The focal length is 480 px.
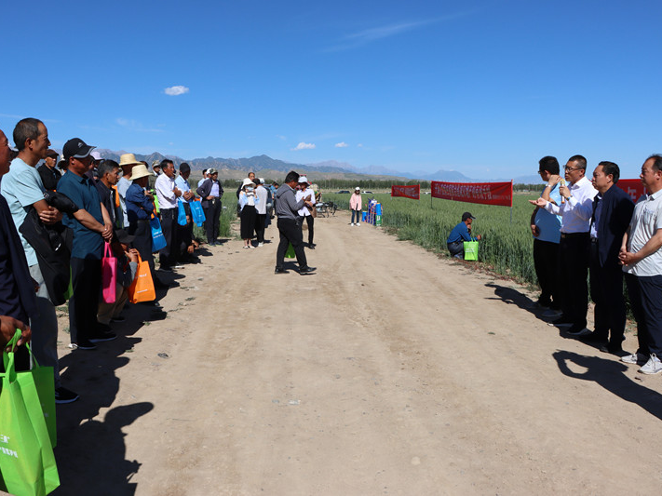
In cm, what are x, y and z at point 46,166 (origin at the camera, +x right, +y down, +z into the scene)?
(-285, -82, 471)

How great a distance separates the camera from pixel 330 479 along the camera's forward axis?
2872mm

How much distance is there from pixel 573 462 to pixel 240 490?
2099mm

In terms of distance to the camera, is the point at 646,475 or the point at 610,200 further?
the point at 610,200

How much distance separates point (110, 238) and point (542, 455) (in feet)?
13.8

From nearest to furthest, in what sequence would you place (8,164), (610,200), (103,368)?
(8,164) < (103,368) < (610,200)

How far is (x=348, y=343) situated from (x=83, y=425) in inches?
109

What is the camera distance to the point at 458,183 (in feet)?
68.5

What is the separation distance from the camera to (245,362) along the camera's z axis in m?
4.71

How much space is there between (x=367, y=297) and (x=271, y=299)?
4.84 ft

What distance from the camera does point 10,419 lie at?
1.74 metres

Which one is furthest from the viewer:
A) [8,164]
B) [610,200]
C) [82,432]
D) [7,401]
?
[610,200]

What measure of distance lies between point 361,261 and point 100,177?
6.31m

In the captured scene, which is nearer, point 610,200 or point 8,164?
point 8,164

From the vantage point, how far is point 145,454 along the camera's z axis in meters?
3.08

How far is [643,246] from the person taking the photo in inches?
183

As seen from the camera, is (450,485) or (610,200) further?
(610,200)

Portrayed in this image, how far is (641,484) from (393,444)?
1.47 metres

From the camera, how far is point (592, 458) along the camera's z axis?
3175 mm

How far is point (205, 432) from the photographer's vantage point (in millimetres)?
3377

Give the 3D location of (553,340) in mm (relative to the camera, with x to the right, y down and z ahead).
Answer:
(2579, 1070, 5656)

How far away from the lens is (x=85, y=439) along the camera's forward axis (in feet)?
10.6

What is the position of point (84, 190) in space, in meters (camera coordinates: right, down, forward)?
(-2.38, -0.56, 4.55)
